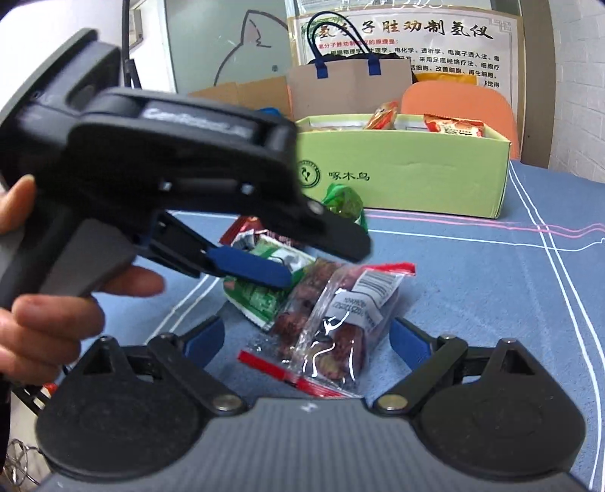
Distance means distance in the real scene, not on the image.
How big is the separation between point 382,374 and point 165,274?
0.765 ft

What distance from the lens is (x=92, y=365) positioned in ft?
0.203

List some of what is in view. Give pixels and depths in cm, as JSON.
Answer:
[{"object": "orange chair", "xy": [458, 101], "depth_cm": 64.6}, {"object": "brown paper bag", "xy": [348, 87], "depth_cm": 82.5}]

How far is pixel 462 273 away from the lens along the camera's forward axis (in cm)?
21.7

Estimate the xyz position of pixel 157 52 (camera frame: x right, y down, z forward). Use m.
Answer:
(-0.963, -1.262, 1.233)

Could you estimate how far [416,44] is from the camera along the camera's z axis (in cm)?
82.2

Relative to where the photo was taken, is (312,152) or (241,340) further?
(312,152)

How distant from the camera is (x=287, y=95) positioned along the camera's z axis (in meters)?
0.886

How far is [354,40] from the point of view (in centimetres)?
74.3

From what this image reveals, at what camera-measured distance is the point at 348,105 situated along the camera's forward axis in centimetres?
85.5

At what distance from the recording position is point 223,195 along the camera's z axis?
9.6 cm

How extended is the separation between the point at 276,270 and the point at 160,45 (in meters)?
1.890

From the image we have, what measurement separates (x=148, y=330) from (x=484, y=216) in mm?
364

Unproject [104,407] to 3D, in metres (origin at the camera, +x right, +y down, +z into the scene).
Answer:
(-0.046, 0.034, 0.043)

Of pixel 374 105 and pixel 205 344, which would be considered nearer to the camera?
pixel 205 344

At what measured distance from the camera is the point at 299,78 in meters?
0.855

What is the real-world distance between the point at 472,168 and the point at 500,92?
95.5 cm

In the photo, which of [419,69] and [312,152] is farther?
[419,69]
